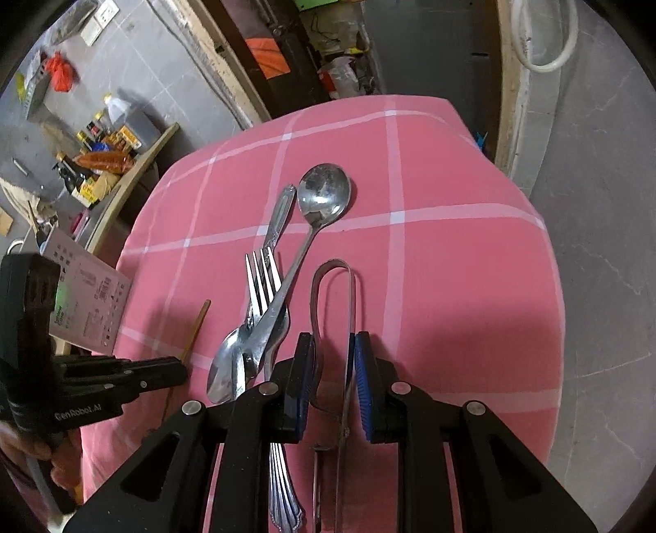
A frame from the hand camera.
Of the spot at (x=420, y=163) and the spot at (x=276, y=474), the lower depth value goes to the spot at (x=276, y=474).
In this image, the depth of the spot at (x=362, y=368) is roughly 9.1 cm.
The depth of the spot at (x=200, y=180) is 24.8 cm.
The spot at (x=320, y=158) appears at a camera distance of 18.7 cm.
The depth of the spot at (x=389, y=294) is 12.6 cm.
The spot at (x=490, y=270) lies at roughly 11.0 cm from the camera.
